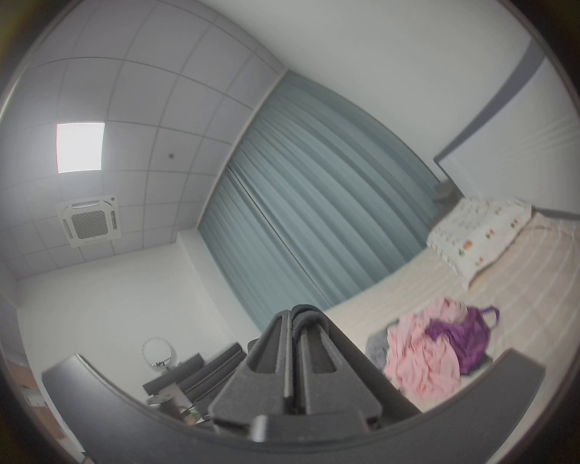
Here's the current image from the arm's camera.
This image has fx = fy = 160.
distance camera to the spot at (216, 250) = 2.8m.
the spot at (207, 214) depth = 2.9m.
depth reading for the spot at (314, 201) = 1.7m.
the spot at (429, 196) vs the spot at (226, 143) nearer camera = The spot at (429, 196).
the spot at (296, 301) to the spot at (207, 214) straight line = 2.3m.
